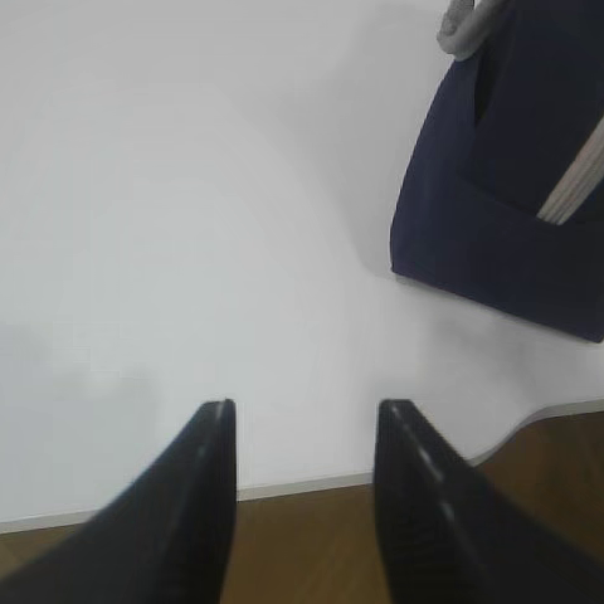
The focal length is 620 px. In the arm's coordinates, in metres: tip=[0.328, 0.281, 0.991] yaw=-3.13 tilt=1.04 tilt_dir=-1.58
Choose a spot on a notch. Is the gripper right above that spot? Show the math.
Notch: at (520, 429)
Where the gripper would land: below the image
Error right in the image ≈ 0.127 m
Error up in the image ≈ 0.102 m
Image right, in the arm's axes = (cos(yaw), sin(yaw)) = (cos(-3.13), sin(-3.13)) = (-1.000, -0.012)
Image up, in the arm's axes = (-sin(yaw), cos(yaw)) = (0.012, -1.000)
Move = error right × image right + error up × image up = 0.127 × (-1.000, -0.012) + 0.102 × (0.012, -1.000) = (-0.126, -0.104) m
Target = tip + move = (0.328, 0.281) + (-0.126, -0.104) = (0.202, 0.177) m
Length of the move = √((-0.126)² + (-0.104)²) = 0.163 m
Lined up (within 0.02 m)? 0.163 ≥ 0.02, so no
